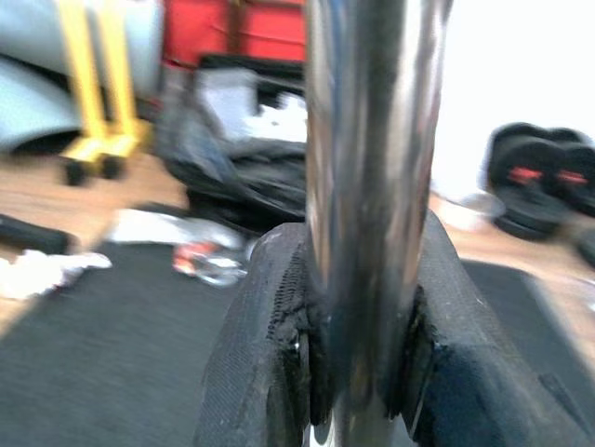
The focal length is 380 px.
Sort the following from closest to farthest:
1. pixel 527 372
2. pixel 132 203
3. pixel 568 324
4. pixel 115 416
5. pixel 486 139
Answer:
pixel 527 372 → pixel 115 416 → pixel 568 324 → pixel 132 203 → pixel 486 139

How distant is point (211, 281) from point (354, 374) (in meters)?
0.633

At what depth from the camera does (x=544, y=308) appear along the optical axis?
28.82 inches

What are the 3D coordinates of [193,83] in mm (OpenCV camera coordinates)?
(-210, -273, 765)

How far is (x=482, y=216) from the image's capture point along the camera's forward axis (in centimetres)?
95.9

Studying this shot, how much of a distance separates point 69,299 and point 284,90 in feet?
1.998

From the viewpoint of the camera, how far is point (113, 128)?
3.506 feet

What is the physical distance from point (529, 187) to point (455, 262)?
3.600 feet

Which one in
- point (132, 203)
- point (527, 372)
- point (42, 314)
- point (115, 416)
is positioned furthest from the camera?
point (132, 203)

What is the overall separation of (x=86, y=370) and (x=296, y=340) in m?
0.563

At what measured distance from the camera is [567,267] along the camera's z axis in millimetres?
857

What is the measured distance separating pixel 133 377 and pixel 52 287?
206mm

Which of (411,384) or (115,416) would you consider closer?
(411,384)

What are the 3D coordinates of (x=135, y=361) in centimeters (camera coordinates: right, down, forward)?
(-22.6, 20.0, 52.5)

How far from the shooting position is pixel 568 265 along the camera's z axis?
2.836 ft

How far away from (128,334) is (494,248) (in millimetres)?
792

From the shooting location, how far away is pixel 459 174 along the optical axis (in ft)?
3.408

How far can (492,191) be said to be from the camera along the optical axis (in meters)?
1.034

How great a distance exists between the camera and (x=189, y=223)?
77.7 centimetres

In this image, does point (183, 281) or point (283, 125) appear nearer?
point (183, 281)

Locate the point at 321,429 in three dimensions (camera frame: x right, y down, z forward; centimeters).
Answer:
(0.4, 3.7, 6.6)

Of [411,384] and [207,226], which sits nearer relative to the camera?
[411,384]

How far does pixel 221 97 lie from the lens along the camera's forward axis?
2.583 feet
